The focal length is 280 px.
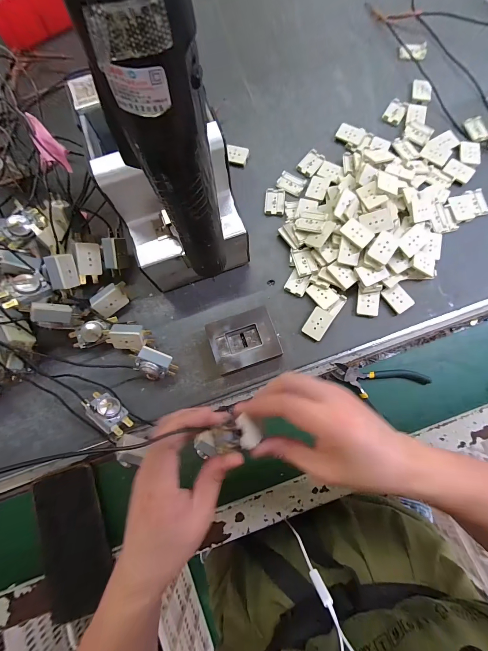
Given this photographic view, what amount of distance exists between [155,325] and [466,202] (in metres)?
0.457

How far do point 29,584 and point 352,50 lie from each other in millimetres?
870

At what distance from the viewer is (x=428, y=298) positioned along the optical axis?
37.4 cm

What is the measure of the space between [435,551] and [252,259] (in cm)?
43.0

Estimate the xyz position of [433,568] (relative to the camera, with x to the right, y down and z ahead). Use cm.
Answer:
(21.0, 27.0, 30.4)

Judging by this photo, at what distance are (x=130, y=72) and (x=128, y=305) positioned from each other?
309 mm

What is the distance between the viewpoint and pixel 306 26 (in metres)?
0.485

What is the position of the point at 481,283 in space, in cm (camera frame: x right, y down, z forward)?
(31.7, -5.5, 37.8)

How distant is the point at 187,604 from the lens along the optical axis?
81.1 cm

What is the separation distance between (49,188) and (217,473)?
0.372m

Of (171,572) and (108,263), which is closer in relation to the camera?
(171,572)

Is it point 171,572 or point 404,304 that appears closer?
point 171,572

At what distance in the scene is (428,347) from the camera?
1.316ft

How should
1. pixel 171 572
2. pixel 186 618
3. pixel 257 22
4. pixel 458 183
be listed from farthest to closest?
pixel 186 618 > pixel 257 22 > pixel 458 183 > pixel 171 572

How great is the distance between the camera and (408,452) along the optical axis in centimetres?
22.0

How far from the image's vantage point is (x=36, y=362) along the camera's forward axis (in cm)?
34.7

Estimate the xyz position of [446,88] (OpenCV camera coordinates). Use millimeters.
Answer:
(304, -353, 434)

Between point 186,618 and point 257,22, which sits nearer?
point 257,22

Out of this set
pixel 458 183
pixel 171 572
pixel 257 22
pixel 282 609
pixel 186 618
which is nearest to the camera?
pixel 171 572

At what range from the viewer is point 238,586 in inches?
13.87

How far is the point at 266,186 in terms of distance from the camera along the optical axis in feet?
1.407

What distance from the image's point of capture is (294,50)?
18.69 inches

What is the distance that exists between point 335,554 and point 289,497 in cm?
7.4
